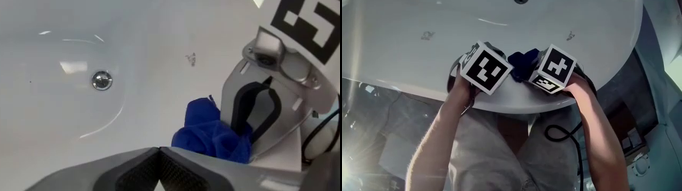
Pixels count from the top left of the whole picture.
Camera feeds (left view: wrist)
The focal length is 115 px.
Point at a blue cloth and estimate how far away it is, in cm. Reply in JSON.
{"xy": [214, 134], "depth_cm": 12.2}
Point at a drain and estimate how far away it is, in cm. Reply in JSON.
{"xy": [101, 80], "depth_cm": 35.8}
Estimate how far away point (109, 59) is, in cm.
37.1
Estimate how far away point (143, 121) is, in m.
0.359
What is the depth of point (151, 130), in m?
0.348
